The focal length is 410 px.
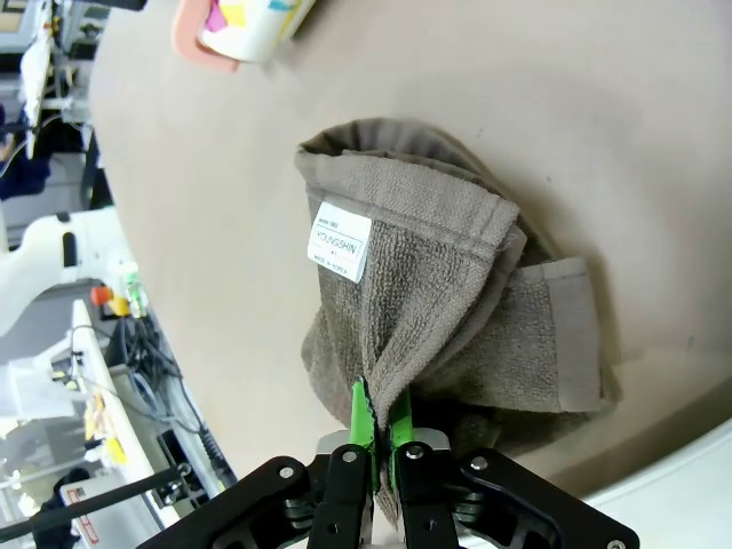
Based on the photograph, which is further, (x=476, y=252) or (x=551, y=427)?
(x=551, y=427)

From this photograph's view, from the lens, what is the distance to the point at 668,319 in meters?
0.133

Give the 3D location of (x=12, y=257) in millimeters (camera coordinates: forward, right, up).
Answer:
(446, -506, 34)

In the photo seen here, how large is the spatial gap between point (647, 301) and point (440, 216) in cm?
9.6

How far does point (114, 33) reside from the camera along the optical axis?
447 millimetres

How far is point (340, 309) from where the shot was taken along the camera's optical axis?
0.476ft

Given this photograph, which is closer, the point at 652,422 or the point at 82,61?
the point at 652,422

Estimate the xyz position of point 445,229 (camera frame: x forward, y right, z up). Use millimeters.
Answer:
(111, 22, 14)

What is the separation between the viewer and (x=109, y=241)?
586 mm

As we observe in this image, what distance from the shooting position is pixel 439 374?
13.8 centimetres

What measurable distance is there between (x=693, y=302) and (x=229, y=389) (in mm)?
338

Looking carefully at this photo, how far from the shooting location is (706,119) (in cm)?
11.0

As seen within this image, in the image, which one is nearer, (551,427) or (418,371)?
(418,371)

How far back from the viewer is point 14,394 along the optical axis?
63.2 cm

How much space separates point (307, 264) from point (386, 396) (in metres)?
0.147

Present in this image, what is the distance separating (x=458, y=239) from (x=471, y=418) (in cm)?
7.8

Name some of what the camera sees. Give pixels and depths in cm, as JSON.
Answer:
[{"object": "towel", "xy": [446, 286], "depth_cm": 11.2}]

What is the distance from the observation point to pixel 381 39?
0.635ft
